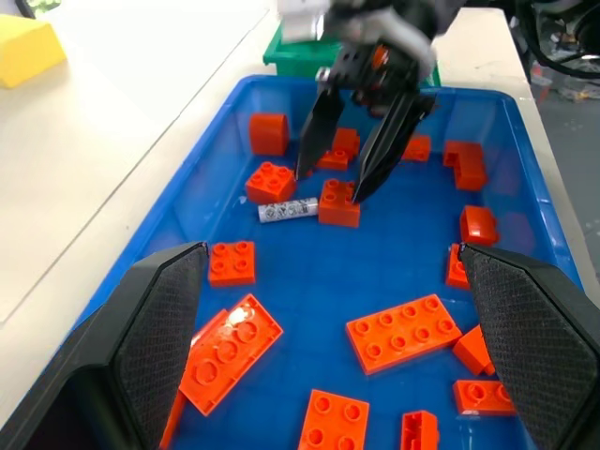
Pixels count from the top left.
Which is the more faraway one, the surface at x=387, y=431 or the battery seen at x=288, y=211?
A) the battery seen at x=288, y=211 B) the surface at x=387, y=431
A) the battery seen at x=288, y=211
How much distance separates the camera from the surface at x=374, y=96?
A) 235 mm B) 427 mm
A) 235 mm
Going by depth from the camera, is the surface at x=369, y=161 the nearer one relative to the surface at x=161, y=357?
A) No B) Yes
A) No
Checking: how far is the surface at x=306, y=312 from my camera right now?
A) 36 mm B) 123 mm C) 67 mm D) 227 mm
D) 227 mm
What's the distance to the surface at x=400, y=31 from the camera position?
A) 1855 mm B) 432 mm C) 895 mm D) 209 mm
D) 209 mm
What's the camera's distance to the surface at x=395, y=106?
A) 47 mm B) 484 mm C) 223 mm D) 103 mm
C) 223 mm
